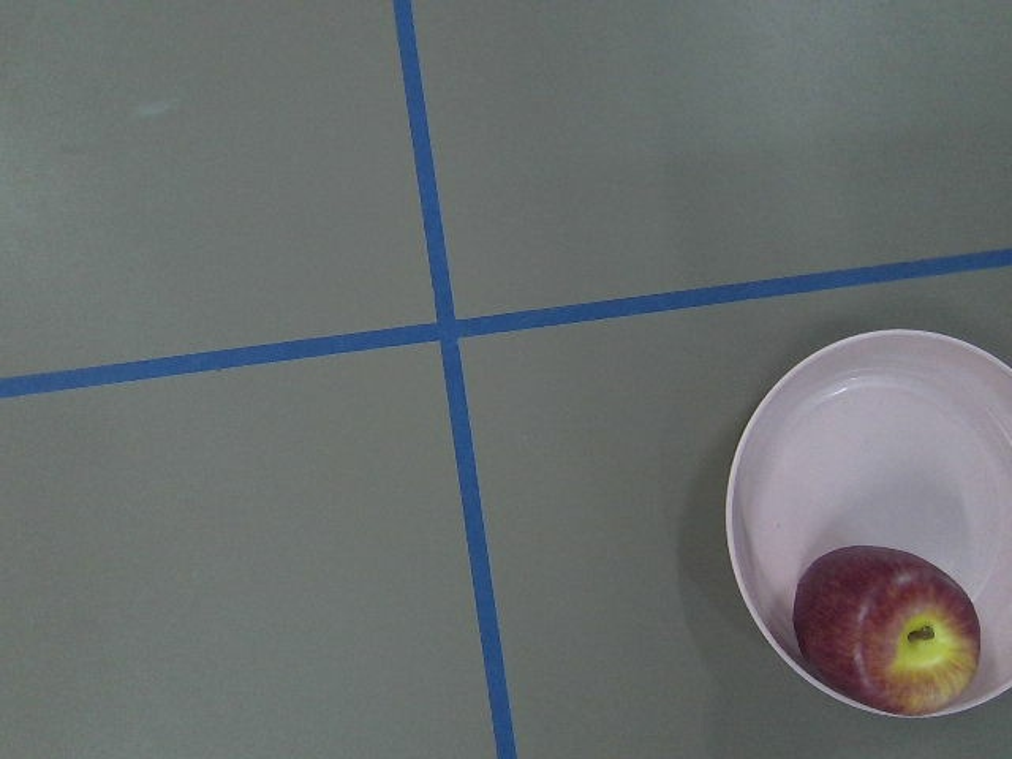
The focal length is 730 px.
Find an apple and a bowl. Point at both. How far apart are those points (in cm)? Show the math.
Apple: pixel (887, 628), depth ≈ 33.0 cm
Bowl: pixel (879, 441), depth ≈ 40.7 cm
Offset in the image plane ≈ 8.6 cm
Depth offset = 40.7 - 33.0 = 7.7 cm
Distance = sqrt(offset in the image plane^2 + depth offset^2) = sqrt(8.6^2 + 7.7^2) = 11.5 cm
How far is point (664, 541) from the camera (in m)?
0.40
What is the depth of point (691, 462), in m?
0.40
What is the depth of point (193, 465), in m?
0.39
